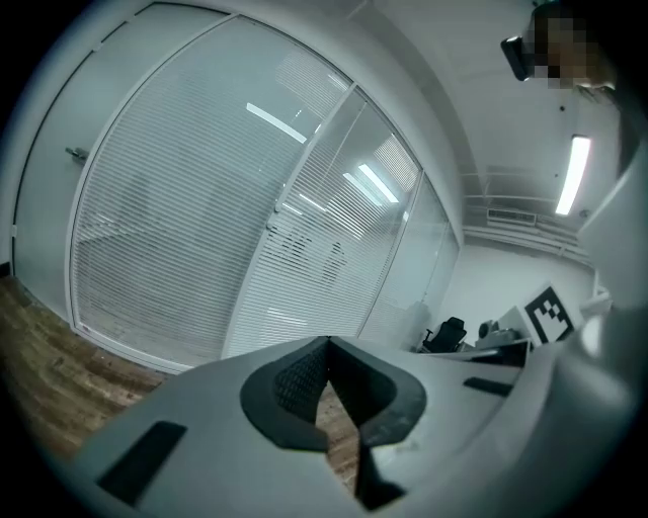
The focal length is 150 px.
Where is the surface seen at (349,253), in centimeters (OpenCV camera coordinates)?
(20.1, -4.8, 123.5)

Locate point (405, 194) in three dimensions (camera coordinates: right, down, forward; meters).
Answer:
(0.877, -0.708, 1.487)

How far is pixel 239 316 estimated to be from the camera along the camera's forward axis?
867 millimetres

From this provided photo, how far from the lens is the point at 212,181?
0.660 m

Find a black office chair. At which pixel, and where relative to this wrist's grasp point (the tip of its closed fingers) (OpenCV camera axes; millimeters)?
[446,333], offset (2610, 1560, 2503)

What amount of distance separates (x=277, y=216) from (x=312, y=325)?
0.876m

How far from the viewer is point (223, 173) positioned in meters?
0.679

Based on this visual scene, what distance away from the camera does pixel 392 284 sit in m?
1.651

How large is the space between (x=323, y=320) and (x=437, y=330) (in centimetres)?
340.9

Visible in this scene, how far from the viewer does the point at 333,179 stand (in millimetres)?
1024

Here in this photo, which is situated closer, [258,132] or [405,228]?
[258,132]

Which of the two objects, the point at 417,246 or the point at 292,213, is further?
the point at 417,246

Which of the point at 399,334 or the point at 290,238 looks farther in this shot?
the point at 399,334

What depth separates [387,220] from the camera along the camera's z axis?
1.400m

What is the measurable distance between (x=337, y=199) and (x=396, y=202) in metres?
0.739

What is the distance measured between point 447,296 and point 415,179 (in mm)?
3037

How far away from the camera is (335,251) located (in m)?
1.159

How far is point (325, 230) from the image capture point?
1075 millimetres
